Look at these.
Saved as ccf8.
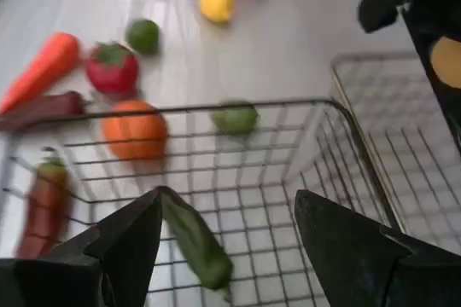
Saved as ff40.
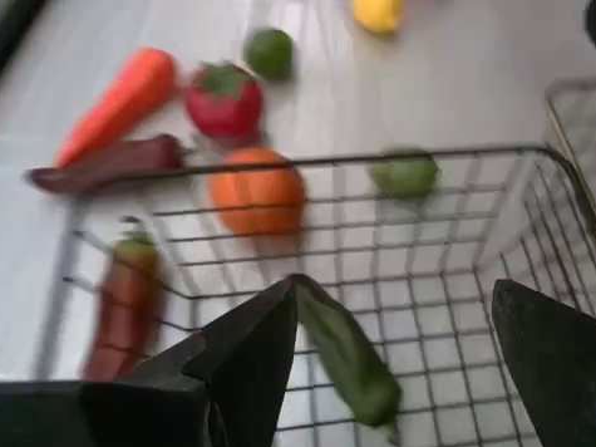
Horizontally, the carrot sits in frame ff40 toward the left.
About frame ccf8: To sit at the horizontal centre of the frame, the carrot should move right.
